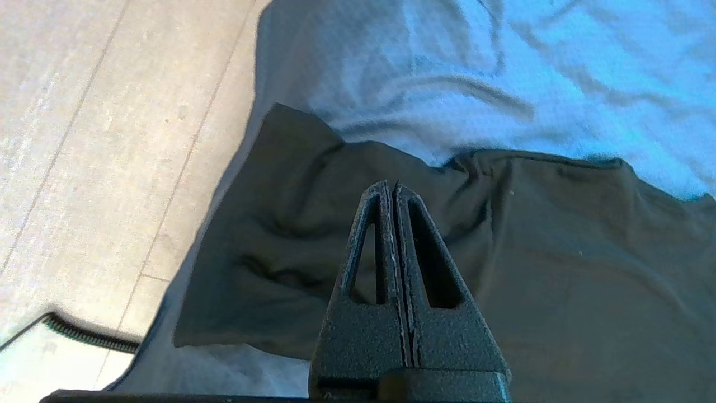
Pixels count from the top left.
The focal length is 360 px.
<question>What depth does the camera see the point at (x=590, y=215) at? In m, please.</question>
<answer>~0.332 metres</answer>
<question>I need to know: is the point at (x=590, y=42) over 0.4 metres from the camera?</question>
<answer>no</answer>
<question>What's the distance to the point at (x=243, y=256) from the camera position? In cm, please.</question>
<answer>~22.9 centimetres</answer>
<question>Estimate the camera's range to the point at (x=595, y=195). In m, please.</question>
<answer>~0.326 metres</answer>
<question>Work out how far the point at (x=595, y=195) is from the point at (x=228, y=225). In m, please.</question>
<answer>~0.311 metres</answer>
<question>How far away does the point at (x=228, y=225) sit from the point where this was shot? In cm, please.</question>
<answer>~23.6 centimetres</answer>
